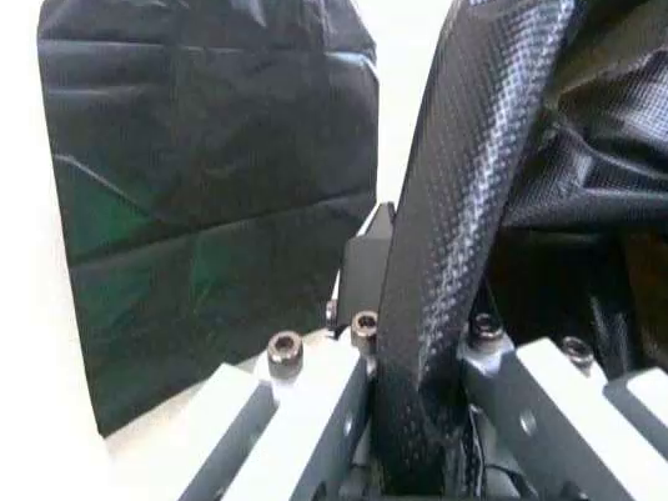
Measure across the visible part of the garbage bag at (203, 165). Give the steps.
Actual size ~ 29.1 cm
Edge pixels: (58, 188), (375, 140)
Apparent size = sqrt((375 - 58)**2 + (188 - 140)**2) = 321 px
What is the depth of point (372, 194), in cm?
47.3
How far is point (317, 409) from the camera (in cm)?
7.4
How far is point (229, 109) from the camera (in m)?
0.341
